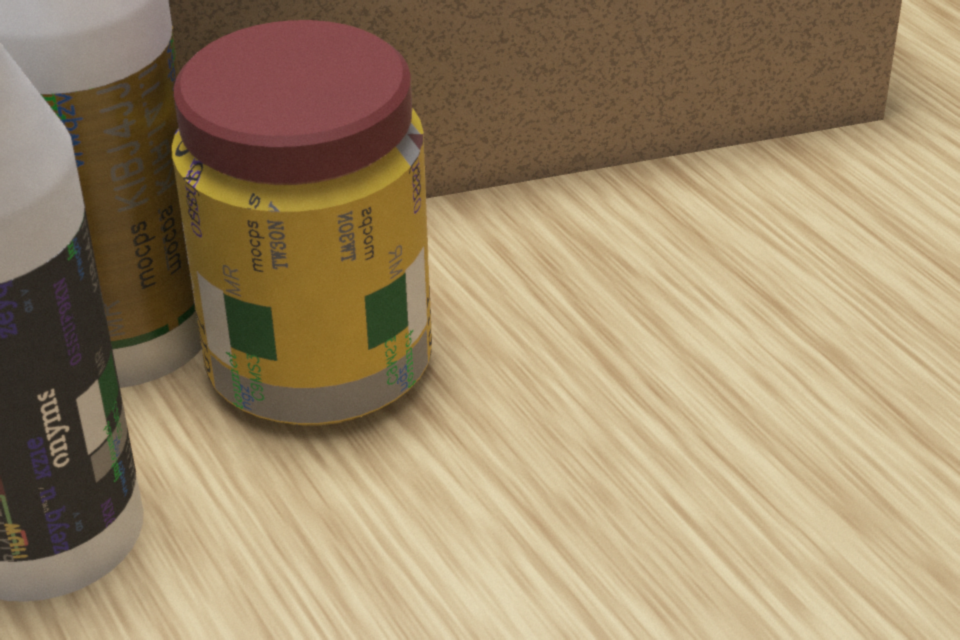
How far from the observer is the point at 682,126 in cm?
59.5

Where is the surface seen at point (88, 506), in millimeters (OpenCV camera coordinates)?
(-99, 47, 437)

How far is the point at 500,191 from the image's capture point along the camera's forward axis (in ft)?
1.926

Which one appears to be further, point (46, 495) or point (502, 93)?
point (502, 93)

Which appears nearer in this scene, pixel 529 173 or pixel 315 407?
pixel 315 407

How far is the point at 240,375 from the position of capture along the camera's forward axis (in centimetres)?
48.5

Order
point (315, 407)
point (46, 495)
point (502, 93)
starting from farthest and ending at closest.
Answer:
point (502, 93), point (315, 407), point (46, 495)

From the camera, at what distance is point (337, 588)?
0.449 m

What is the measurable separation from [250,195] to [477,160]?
0.493 feet

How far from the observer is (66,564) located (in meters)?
0.442

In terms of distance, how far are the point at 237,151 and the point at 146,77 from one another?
0.135ft

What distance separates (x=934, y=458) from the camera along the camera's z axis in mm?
483

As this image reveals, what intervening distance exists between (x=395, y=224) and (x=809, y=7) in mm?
195

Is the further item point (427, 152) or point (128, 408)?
point (427, 152)

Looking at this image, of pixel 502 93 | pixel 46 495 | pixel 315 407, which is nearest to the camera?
pixel 46 495

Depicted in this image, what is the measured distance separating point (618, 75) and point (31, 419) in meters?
0.248

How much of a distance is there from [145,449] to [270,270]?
73 millimetres

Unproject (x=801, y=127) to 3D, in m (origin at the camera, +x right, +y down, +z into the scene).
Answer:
(0.114, -0.068, 0.610)

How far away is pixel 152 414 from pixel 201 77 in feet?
0.344

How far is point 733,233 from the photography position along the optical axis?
56.6 cm

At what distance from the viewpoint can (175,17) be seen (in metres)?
0.518

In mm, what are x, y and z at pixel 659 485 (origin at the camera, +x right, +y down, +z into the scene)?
(50, 46, 476)

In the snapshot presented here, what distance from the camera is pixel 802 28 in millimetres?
584
